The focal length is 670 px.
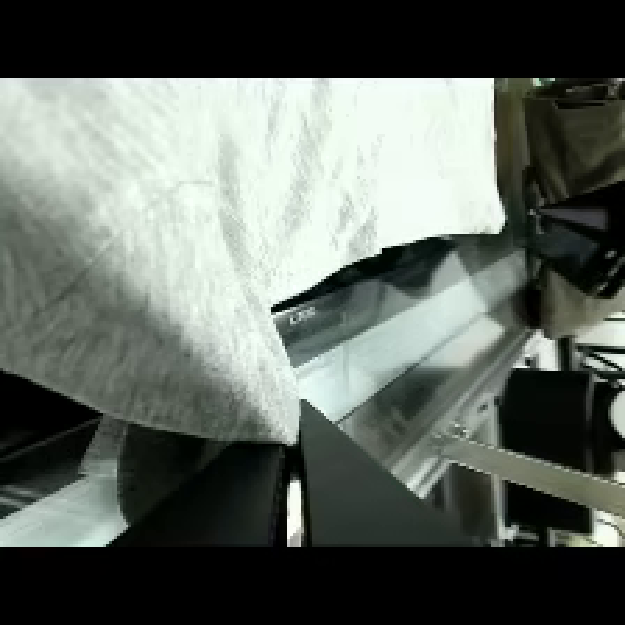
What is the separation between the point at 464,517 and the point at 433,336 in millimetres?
157

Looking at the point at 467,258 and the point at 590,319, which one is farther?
the point at 590,319

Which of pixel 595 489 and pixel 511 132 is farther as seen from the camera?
pixel 511 132

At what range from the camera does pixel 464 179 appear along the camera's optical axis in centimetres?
53.2

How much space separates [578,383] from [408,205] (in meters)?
0.254

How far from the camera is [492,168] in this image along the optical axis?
23.19 inches

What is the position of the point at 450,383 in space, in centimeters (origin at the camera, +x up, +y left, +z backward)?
(-4.8, -12.7, -53.3)

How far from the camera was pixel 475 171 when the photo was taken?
1.809 ft

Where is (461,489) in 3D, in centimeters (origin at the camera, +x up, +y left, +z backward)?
(-13.2, -13.6, -53.2)

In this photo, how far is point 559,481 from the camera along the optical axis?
39.7cm

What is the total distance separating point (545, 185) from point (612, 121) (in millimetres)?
92

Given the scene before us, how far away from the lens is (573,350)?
3.362ft

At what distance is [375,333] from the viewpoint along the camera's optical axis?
407mm

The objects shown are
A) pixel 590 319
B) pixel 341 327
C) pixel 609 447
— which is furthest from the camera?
pixel 590 319

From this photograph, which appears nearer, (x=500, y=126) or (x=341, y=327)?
(x=341, y=327)

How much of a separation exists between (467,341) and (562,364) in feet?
1.611

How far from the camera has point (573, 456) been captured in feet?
1.836

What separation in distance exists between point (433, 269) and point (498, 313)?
19.0 cm

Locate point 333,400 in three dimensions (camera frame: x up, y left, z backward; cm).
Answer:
(-4.1, -2.3, -36.1)

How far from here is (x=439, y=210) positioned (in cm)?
48.8

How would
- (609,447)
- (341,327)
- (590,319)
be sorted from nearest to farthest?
(341,327)
(609,447)
(590,319)

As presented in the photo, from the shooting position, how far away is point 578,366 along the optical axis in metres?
1.069

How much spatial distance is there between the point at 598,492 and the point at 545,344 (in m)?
0.508
